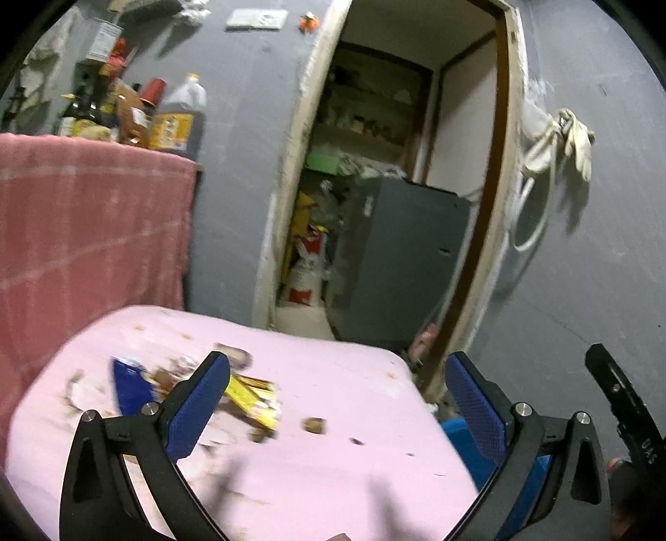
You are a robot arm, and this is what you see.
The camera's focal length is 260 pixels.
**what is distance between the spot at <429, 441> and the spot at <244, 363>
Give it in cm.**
around 22.2 cm

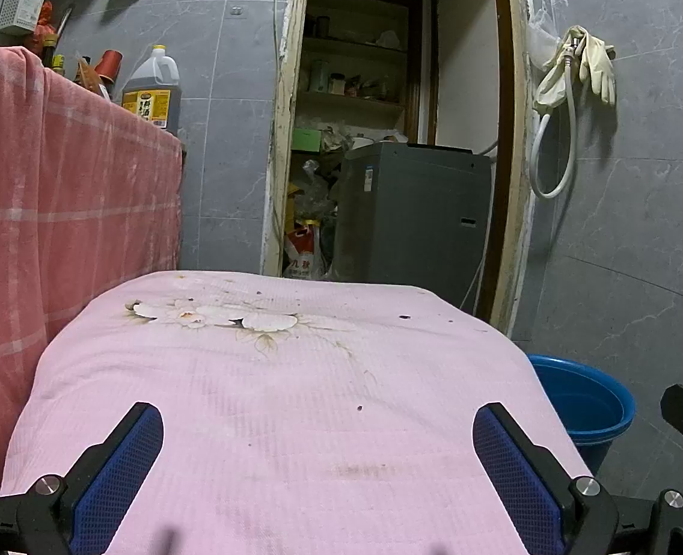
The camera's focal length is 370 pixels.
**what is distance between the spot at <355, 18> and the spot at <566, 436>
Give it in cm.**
around 248.1 cm

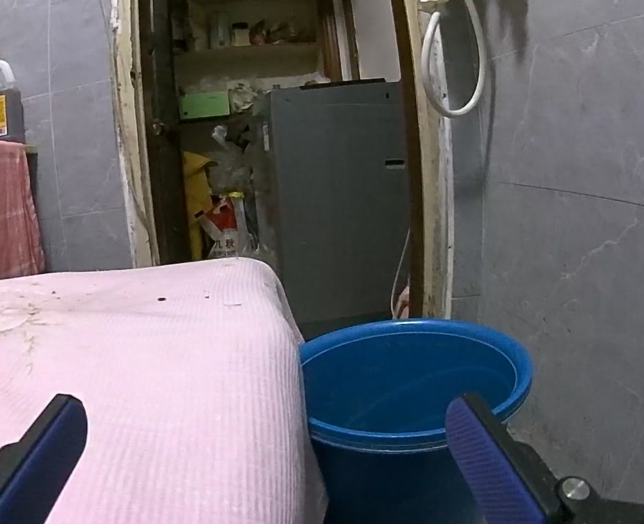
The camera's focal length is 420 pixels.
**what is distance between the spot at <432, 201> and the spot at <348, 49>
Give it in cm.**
around 131.9 cm

